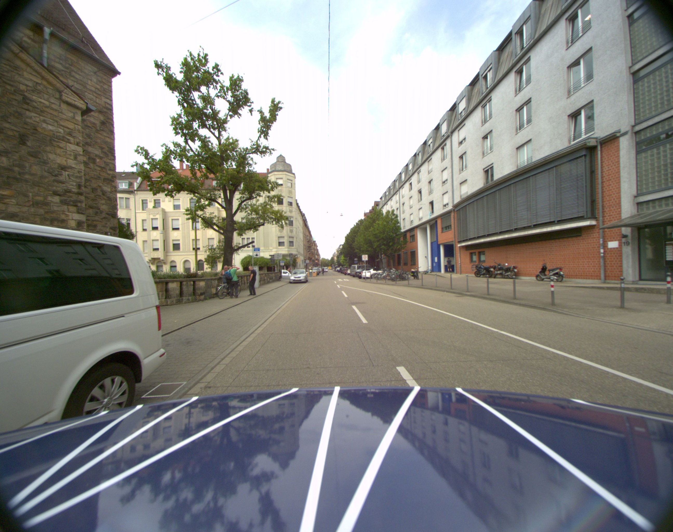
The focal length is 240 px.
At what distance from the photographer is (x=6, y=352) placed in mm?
1548

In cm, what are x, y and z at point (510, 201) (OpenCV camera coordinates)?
(1219, -472, 1670)

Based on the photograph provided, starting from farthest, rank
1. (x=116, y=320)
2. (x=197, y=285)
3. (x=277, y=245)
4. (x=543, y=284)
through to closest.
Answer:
(x=277, y=245), (x=543, y=284), (x=197, y=285), (x=116, y=320)

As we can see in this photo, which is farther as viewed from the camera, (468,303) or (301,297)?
(301,297)

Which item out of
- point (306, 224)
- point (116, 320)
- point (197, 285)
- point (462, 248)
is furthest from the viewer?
point (306, 224)

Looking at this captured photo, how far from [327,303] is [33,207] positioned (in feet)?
32.1

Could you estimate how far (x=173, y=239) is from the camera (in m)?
41.3

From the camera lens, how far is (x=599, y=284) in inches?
434

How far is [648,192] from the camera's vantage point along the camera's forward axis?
34.3 feet

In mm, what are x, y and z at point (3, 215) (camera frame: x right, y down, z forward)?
(-8638, -1364, 6111)

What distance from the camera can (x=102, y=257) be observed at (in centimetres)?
241

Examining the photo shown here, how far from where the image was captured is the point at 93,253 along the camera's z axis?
2.31 meters

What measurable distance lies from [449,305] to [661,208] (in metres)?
10.2

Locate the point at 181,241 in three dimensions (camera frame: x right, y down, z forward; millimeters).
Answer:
(-27372, -4802, 41365)

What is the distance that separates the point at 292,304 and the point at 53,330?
9151 millimetres

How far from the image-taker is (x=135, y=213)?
1612 inches

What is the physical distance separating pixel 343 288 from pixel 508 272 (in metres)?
12.4

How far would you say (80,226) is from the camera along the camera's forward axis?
7.45m

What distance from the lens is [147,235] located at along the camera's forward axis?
40.3 metres

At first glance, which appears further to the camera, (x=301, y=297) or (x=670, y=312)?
(x=301, y=297)

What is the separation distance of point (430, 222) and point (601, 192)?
20857mm

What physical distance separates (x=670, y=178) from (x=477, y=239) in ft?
35.7

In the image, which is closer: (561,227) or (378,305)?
(378,305)
